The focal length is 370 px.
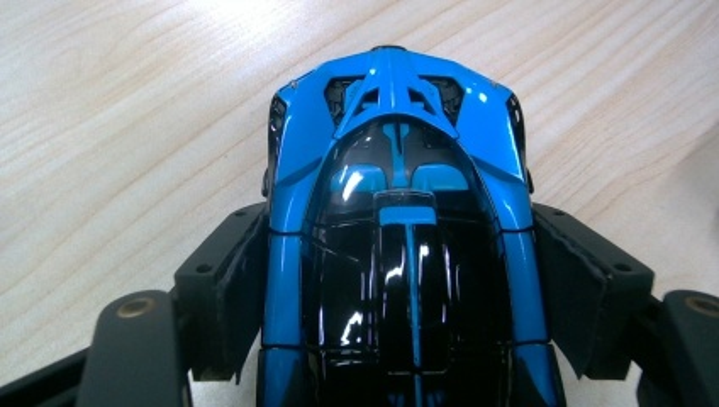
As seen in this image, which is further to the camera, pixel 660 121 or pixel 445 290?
pixel 660 121

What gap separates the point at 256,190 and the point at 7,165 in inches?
3.22

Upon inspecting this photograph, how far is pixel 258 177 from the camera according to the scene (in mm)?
117

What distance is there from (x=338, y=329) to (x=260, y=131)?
78 mm

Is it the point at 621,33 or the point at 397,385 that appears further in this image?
the point at 621,33

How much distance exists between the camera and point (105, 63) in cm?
13.1

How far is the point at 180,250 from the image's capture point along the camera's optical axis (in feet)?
0.357

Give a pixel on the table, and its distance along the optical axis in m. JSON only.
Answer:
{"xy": [128, 102], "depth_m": 0.126}

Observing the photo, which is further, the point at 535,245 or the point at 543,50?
the point at 543,50

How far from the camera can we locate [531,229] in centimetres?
7.7

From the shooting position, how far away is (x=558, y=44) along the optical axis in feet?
0.445

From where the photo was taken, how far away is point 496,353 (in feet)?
0.223

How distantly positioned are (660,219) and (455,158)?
0.260 ft

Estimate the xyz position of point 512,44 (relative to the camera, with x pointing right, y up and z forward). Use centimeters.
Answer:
(5.7, 5.9, 13.5)

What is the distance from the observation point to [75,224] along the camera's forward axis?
0.365 feet

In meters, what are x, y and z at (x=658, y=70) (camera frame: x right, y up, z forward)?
(0.108, 0.048, 0.132)

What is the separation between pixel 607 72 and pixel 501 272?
104 mm

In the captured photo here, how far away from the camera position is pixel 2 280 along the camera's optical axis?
106 mm
